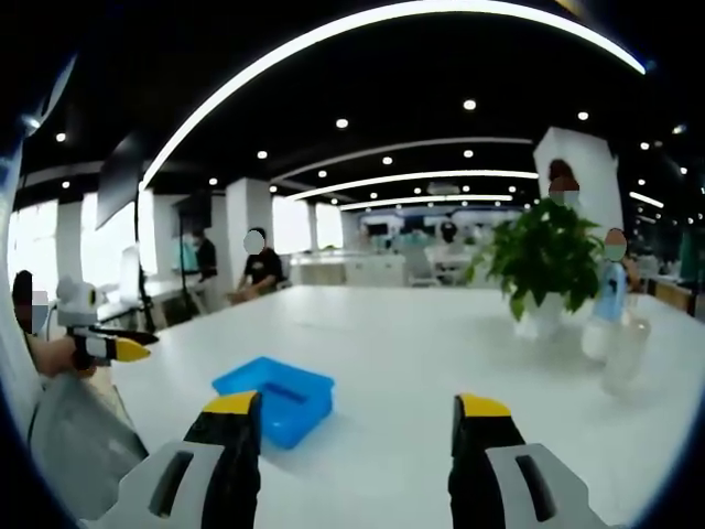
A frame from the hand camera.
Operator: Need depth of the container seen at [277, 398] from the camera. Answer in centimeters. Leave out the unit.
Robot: 35
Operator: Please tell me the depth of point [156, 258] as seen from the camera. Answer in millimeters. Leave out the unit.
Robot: 2921
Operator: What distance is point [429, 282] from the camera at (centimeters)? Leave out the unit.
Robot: 202
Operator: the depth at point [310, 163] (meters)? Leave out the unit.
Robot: 3.67
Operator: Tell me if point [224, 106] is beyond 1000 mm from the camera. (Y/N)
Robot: Y
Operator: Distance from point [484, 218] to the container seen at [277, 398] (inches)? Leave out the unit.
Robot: 204
